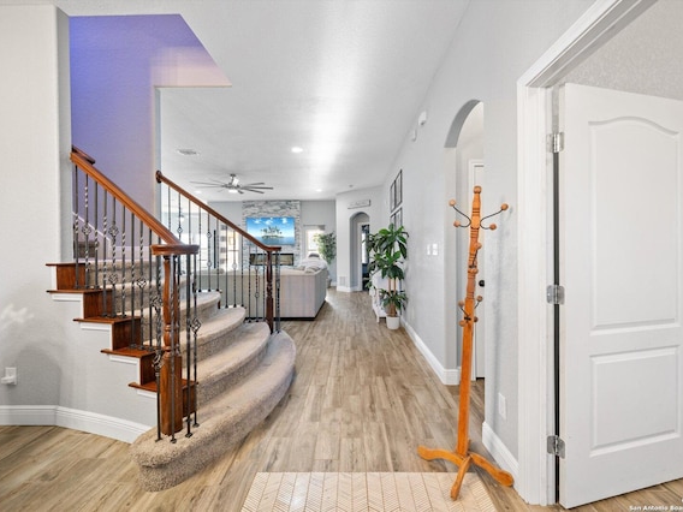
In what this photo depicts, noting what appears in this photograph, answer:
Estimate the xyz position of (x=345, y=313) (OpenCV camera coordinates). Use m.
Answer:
(0.09, 1.13, 6.50)

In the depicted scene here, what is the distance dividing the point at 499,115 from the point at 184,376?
96.1 inches

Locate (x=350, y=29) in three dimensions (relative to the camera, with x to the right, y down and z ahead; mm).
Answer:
(72, -1743, 2538)

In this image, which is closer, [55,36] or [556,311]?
[556,311]

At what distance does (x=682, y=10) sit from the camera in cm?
183

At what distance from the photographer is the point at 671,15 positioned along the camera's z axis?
1817mm

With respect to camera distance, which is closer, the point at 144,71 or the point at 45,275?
the point at 45,275

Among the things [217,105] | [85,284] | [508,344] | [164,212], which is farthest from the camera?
[164,212]

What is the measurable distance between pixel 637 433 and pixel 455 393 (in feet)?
4.42

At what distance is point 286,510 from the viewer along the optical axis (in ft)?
5.17

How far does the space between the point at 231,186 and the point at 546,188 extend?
712 centimetres

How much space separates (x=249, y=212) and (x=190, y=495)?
33.2 ft

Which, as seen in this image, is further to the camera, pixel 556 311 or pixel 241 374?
pixel 241 374

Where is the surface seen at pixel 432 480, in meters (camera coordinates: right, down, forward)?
(0.49, 1.20, 1.75)

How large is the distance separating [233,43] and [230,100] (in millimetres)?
1168

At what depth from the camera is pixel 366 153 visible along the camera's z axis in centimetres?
584

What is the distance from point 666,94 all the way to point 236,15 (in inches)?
111

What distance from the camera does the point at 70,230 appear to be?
246 centimetres

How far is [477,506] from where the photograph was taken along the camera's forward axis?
5.14 ft

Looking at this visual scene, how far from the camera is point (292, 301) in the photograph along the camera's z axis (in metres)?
5.74

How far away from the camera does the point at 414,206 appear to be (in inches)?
170

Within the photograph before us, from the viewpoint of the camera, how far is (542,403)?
1.55 meters

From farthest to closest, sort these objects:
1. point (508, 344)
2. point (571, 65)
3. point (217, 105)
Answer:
point (217, 105)
point (508, 344)
point (571, 65)
